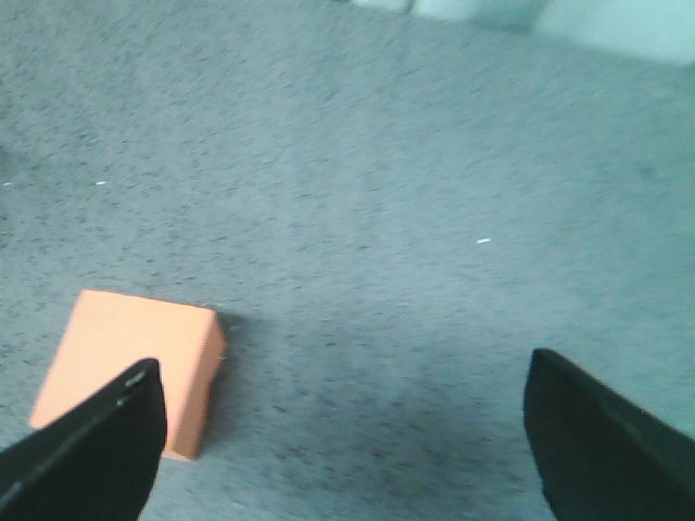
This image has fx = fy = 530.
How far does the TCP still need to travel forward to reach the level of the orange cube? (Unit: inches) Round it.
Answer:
around 4 inches
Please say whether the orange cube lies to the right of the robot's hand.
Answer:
no
